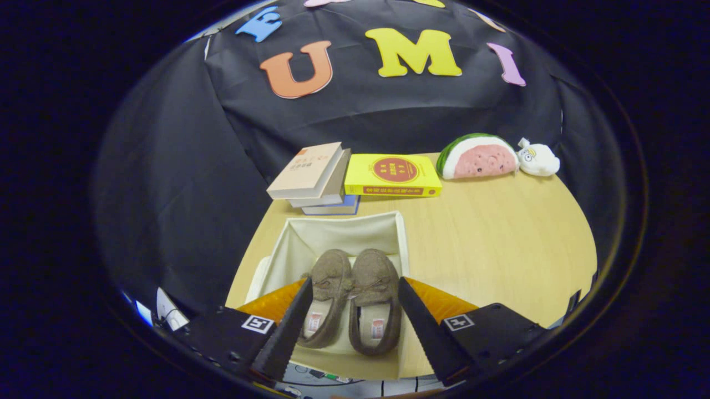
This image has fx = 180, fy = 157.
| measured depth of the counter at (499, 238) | 32.1 centimeters |
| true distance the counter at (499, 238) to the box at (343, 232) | 36.4 centimeters |
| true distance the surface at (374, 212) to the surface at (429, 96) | 60.2 centimeters |
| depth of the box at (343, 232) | 27.5 centimeters |
